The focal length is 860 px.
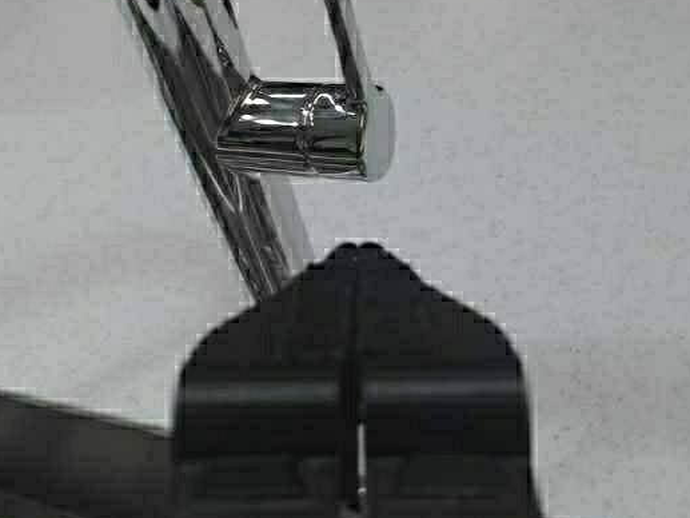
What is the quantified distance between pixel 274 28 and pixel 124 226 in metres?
0.25

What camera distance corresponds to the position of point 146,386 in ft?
1.71

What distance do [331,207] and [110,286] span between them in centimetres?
15.8

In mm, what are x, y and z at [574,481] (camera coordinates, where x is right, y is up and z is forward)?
(108, -105, 404)

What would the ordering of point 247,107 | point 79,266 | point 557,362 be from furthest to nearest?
point 79,266, point 557,362, point 247,107

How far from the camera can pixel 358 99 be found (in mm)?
322

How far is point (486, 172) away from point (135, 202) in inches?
10.22

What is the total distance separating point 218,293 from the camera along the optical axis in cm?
55.5

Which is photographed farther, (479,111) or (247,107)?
(479,111)

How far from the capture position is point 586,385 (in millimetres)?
444

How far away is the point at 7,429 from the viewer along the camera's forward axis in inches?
23.01

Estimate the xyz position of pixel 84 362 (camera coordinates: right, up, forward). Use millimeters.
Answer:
(-162, -64, 547)

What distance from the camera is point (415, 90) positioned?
25.93 inches

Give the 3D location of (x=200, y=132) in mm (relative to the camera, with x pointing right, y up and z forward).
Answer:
(-58, 51, 347)

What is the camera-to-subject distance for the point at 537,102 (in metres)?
0.62

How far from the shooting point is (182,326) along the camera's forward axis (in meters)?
0.55

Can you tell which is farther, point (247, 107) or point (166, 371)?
point (166, 371)

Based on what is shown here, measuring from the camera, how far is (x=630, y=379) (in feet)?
1.44

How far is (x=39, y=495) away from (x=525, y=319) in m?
0.39

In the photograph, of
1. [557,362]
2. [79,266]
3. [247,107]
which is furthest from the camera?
[79,266]

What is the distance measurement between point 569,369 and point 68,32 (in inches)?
24.56

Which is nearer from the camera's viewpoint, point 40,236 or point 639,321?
point 639,321

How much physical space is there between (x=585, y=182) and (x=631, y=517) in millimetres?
235
